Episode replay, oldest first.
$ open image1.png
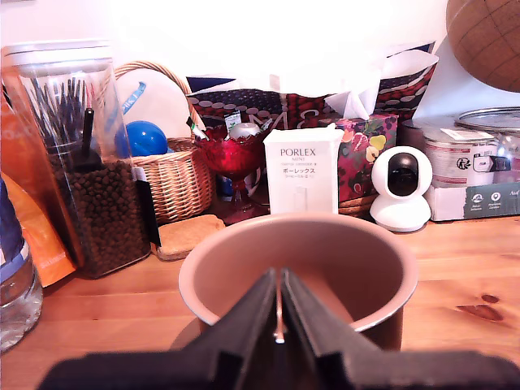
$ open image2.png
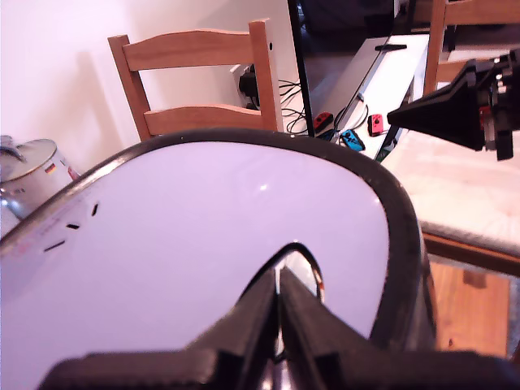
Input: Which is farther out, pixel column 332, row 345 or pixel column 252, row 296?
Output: Pixel column 252, row 296.
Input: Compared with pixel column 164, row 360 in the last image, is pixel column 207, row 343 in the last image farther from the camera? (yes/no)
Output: Yes.
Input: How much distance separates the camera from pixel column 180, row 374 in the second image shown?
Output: 5.4 cm.
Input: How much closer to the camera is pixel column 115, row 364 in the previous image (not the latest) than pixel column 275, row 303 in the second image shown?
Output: 5.5 cm.
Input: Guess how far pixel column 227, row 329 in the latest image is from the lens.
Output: 8.9 cm.
